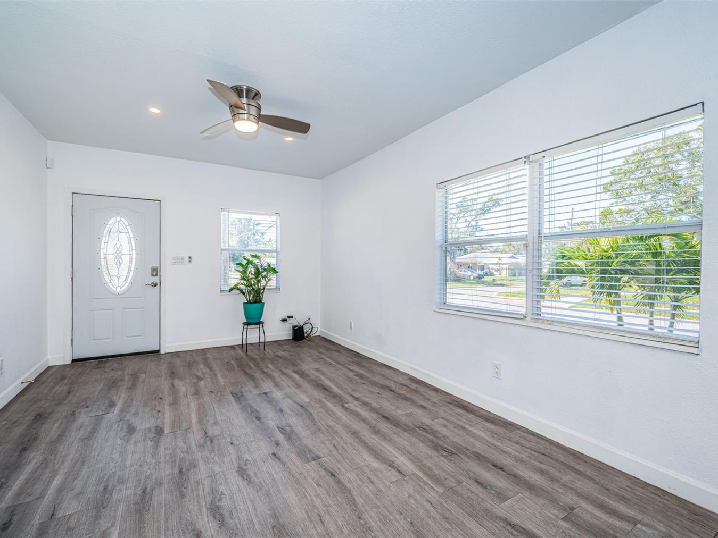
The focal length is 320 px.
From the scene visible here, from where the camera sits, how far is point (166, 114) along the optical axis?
3054 millimetres

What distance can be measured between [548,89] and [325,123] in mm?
1949

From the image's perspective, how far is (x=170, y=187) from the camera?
4.38 m

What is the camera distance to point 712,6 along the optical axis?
1.68 meters

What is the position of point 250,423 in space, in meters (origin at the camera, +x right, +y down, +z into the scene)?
(-0.85, 1.21, 2.50)

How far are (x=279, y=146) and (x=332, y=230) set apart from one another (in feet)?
5.32

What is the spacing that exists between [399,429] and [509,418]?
88cm

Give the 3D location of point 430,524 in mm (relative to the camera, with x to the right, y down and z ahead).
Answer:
(337, 1217, 1548)

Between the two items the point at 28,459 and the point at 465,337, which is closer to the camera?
the point at 28,459

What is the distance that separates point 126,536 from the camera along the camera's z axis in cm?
143

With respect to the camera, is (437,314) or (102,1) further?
(437,314)

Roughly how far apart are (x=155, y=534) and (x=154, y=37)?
2.78m

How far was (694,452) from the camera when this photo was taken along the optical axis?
67.9 inches

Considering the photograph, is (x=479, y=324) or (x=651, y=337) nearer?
(x=651, y=337)

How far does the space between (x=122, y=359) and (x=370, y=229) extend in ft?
11.8

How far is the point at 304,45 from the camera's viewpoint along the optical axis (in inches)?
83.9

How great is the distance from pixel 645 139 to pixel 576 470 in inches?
78.4

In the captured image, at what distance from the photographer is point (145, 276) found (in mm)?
4255

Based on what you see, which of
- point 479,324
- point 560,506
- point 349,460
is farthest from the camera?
point 479,324

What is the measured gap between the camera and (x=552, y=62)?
234 cm

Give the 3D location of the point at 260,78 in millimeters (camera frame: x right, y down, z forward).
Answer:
(-773, -1478, 2486)

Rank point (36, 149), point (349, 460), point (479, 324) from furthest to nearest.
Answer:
1. point (36, 149)
2. point (479, 324)
3. point (349, 460)

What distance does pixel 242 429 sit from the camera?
241 centimetres
